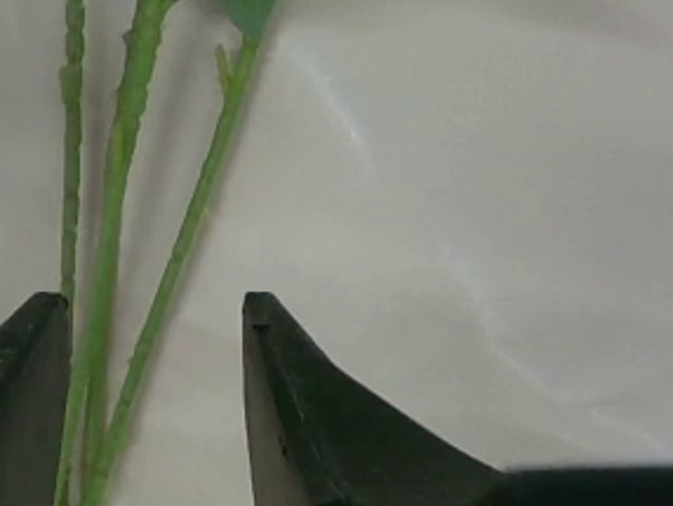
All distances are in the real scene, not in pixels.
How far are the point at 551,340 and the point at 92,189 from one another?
0.483 ft

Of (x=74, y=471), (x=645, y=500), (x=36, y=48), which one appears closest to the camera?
(x=645, y=500)

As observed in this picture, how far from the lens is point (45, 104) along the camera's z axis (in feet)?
0.91

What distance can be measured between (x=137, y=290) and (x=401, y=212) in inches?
3.35

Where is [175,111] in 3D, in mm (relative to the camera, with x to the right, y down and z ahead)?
(-50, -43, 278)

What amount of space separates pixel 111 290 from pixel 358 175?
8.5cm

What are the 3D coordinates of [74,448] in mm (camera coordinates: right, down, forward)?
(-85, 63, 294)

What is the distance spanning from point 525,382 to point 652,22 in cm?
11.2

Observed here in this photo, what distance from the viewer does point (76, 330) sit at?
0.29m

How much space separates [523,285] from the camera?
29.0 centimetres

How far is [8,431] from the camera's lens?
10.0cm

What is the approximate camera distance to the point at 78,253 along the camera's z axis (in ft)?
0.94

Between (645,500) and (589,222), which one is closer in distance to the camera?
(645,500)

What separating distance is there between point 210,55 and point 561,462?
16.3cm

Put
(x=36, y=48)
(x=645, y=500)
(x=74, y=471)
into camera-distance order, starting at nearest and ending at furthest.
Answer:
1. (x=645, y=500)
2. (x=36, y=48)
3. (x=74, y=471)

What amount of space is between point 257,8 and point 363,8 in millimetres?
35

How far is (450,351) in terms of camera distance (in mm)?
293

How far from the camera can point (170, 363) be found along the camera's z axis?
292mm

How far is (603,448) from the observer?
0.30 m

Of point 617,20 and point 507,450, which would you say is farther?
point 507,450

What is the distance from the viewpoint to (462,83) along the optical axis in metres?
0.28

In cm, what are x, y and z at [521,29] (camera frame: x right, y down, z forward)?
(5.3, -6.6, 27.8)
